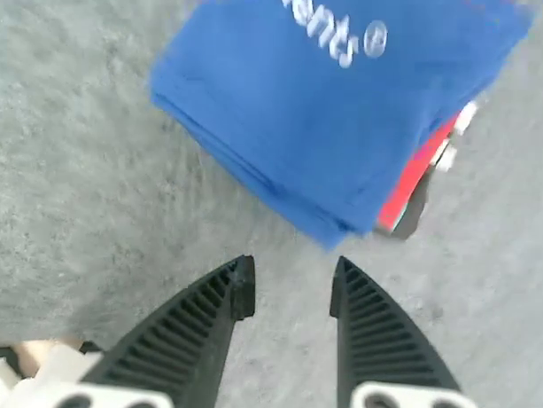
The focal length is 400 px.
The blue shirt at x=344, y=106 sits 220 mm from the camera.
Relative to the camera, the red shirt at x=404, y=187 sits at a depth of 253 mm.
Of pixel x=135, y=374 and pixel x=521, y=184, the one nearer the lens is pixel x=135, y=374.
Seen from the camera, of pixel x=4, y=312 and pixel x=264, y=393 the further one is pixel x=264, y=393.
